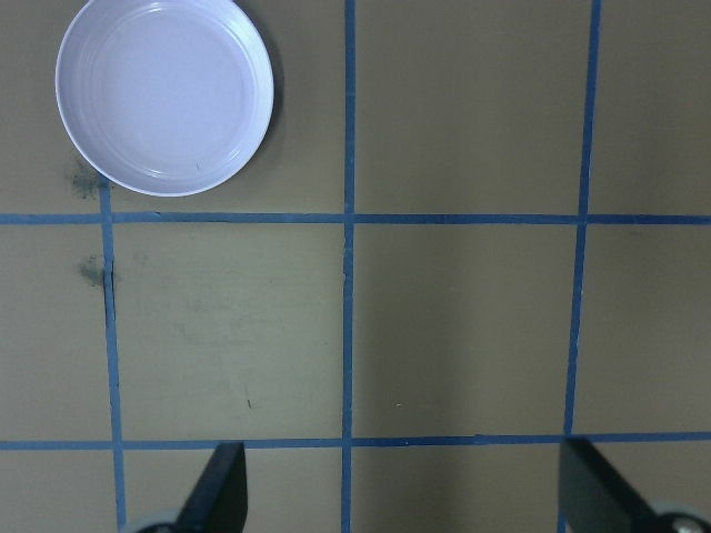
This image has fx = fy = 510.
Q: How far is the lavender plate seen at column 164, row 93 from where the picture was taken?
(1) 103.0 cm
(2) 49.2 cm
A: (2)
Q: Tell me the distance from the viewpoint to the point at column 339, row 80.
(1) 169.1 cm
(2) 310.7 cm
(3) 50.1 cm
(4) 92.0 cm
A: (3)
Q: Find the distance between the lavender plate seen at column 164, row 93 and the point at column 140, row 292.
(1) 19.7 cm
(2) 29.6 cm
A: (1)
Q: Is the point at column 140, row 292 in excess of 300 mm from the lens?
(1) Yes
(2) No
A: (1)
